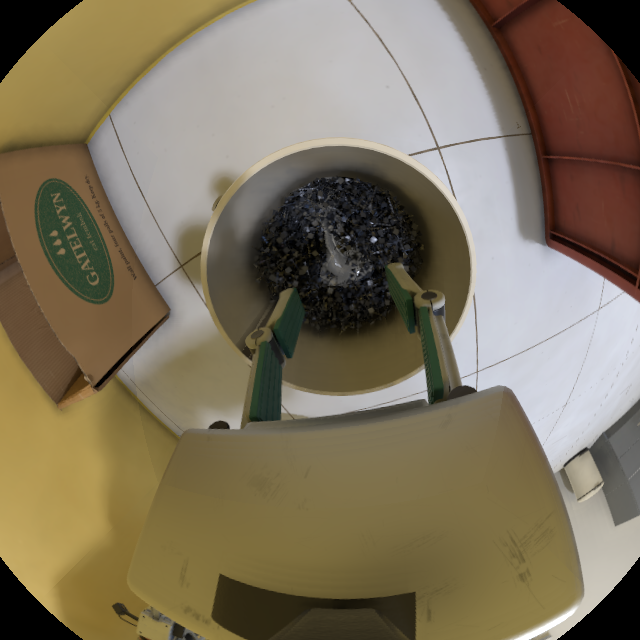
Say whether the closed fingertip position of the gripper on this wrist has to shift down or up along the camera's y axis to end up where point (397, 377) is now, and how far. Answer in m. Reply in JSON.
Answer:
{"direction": "down", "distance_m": 0.066}

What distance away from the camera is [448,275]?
182 millimetres

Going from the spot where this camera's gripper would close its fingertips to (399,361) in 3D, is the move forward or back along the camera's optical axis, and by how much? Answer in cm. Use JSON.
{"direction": "forward", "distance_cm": 4.4}

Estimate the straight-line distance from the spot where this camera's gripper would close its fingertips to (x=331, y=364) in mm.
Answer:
94

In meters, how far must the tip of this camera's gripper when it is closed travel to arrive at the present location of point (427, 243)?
0.116

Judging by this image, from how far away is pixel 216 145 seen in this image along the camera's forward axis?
23.3 centimetres

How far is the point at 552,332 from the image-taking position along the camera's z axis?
33.8 centimetres

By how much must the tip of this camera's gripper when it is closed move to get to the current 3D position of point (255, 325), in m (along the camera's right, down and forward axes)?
(-0.080, 0.020, 0.057)

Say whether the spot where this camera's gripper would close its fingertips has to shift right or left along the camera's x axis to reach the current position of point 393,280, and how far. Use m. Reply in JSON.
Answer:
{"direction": "right", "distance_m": 0.031}

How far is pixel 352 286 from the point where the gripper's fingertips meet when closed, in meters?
0.094

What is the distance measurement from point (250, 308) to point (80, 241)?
29.1cm

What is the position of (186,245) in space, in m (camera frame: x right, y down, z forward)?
(-0.199, -0.111, 0.308)

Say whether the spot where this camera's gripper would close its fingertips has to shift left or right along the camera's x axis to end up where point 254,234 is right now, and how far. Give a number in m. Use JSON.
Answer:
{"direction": "left", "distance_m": 0.085}

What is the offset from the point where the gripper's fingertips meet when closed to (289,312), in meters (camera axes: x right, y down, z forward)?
(-0.038, 0.009, -0.010)

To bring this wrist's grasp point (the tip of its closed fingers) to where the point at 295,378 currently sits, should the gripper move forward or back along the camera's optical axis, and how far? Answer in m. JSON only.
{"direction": "forward", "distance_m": 0.047}

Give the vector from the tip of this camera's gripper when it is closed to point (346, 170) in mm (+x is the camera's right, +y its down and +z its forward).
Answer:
(9, -131, 30)

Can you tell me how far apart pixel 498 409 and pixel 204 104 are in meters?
0.392

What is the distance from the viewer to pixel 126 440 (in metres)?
0.458

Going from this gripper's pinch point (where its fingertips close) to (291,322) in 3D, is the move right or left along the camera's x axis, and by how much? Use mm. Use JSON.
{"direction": "left", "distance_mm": 36}

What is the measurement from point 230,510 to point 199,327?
0.397 metres
